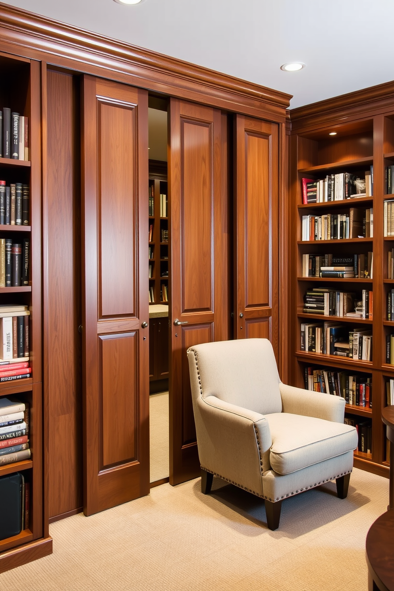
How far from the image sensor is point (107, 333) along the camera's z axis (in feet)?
8.98

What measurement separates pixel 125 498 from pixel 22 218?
1.72m

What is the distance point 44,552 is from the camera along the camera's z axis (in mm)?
2320

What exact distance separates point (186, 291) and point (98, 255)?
67 centimetres

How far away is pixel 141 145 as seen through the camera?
285cm

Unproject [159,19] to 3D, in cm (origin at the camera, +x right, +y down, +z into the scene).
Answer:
(-18, -136, 234)

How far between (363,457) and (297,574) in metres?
1.49

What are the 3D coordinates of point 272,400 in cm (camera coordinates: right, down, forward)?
(49, 69, 310)

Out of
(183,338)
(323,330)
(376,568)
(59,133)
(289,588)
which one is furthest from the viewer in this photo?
(323,330)

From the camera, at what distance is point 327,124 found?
3.60 m

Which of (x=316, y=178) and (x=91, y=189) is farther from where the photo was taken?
(x=316, y=178)

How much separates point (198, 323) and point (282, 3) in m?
1.86

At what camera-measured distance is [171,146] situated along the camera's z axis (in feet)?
9.82

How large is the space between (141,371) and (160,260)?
9.17 feet

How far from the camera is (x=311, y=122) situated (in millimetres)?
3699

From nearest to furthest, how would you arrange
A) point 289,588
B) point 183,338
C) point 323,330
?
1. point 289,588
2. point 183,338
3. point 323,330

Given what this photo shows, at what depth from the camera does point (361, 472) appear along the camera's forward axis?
11.0 feet

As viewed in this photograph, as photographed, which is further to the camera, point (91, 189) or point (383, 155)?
point (383, 155)

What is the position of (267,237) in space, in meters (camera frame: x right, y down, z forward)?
(0.52, -0.43, 3.54)

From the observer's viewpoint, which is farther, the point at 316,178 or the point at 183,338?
the point at 316,178

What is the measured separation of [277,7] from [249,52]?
1.58 feet

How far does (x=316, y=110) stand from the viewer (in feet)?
11.9

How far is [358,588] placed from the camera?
6.72 ft
